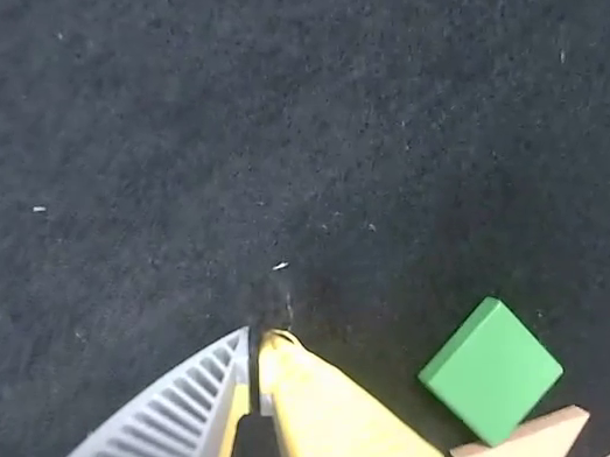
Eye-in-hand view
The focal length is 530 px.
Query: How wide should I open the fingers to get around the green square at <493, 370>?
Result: 0.035 m.
